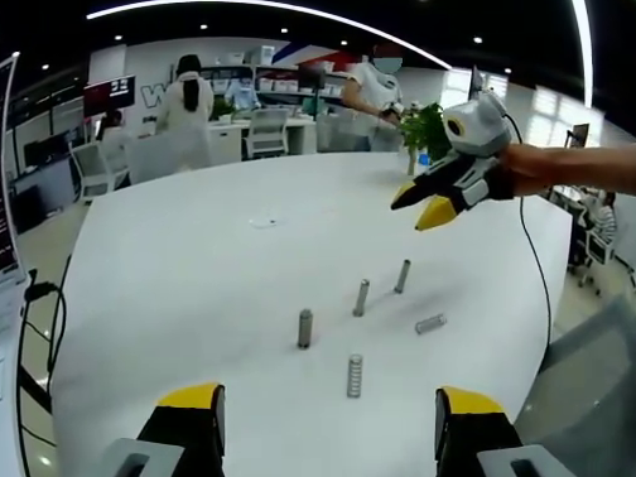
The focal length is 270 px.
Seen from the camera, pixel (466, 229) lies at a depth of 66.3 cm.
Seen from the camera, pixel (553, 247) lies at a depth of 64.1 cm.
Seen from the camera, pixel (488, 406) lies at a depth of 7.0 cm.
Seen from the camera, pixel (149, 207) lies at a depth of 65.4 cm.
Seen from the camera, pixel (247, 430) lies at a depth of 20.3 cm.
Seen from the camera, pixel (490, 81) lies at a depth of 442.6 cm.
